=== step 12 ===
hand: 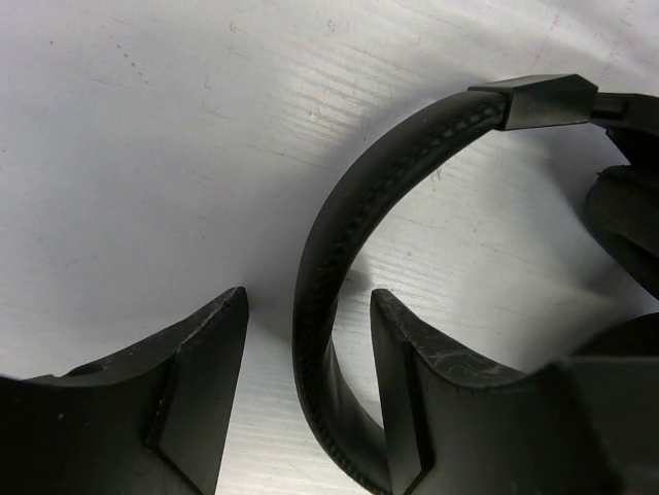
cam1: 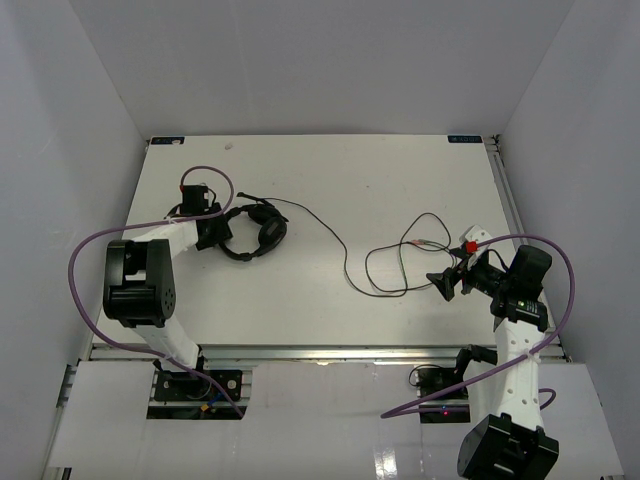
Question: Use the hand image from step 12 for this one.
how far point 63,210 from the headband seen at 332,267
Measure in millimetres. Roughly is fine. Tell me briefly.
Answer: Point 63,210 and the headband seen at 332,267 are 90 millimetres apart.

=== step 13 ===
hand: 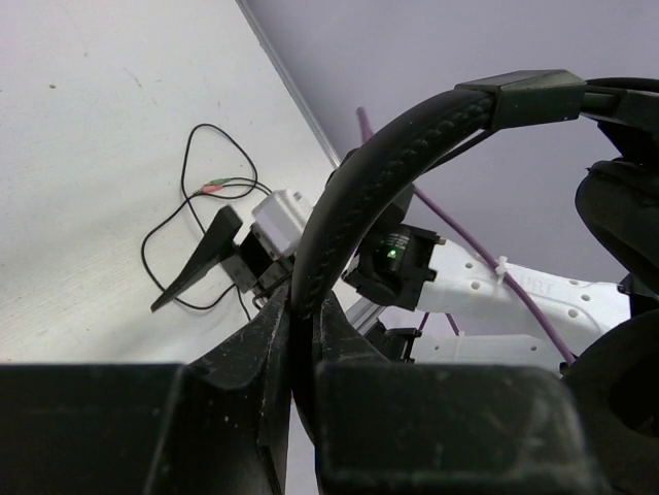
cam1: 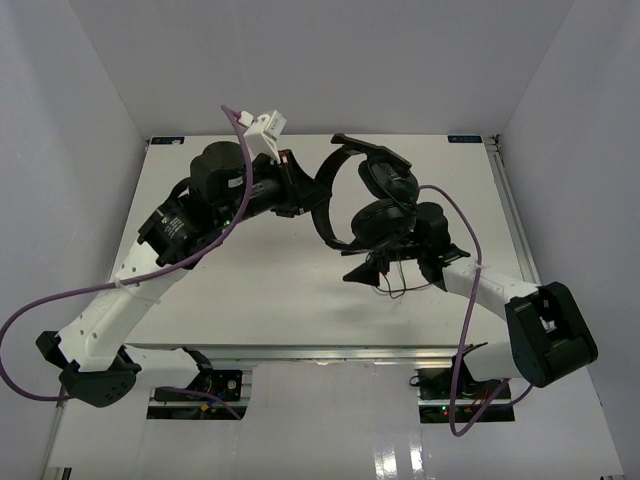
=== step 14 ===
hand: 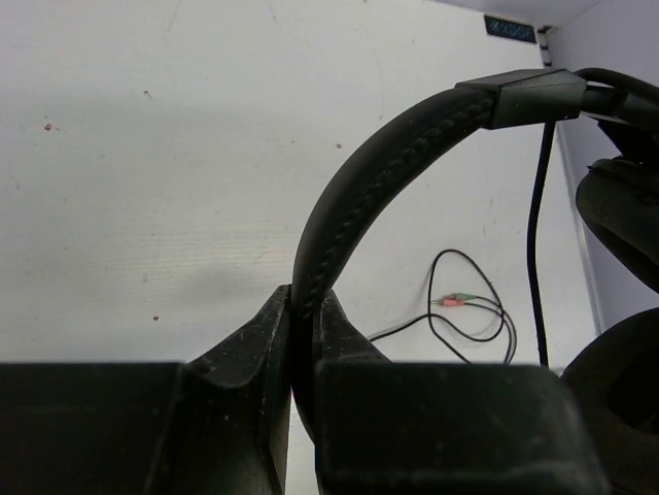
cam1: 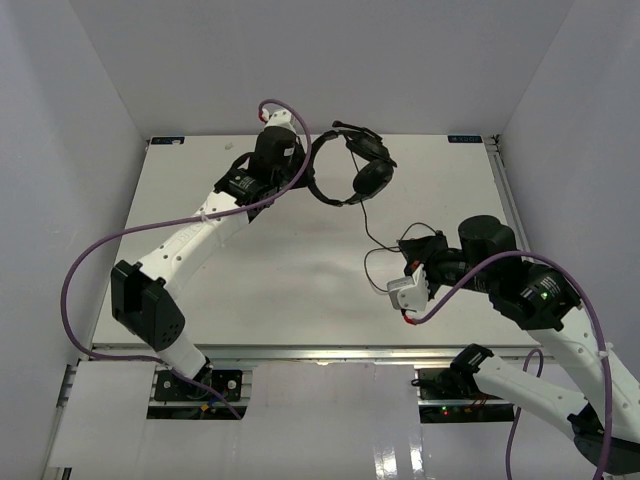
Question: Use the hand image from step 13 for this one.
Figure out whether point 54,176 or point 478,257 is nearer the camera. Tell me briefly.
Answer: Depth-wise, of point 478,257 and point 54,176, the nearer is point 478,257.

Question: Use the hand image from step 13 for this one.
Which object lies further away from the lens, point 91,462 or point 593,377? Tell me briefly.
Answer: Of the two, point 91,462 and point 593,377, the farther is point 593,377.

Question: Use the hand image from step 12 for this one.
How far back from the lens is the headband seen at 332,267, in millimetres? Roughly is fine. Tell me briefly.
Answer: Relative to the camera, the headband seen at 332,267 sits at a depth of 116 millimetres.

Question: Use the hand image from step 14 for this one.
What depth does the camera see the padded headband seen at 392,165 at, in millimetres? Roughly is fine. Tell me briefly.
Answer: The padded headband seen at 392,165 appears at a camera distance of 99 millimetres.

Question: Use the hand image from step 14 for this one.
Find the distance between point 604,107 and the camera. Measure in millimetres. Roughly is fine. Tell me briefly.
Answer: Along the camera's viewing axis, point 604,107 is 105 millimetres out.

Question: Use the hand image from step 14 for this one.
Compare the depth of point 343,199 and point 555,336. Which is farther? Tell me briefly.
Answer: Out of point 343,199 and point 555,336, the one further from the camera is point 555,336.

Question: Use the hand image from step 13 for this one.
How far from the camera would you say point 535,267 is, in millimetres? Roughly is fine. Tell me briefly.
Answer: The distance from the camera to point 535,267 is 710 millimetres.

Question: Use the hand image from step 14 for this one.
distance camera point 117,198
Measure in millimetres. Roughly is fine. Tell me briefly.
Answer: The camera sees point 117,198 at a depth of 367 millimetres.

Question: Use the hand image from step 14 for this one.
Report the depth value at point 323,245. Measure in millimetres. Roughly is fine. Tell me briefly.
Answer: Relative to the camera, point 323,245 sits at a depth of 104 millimetres.

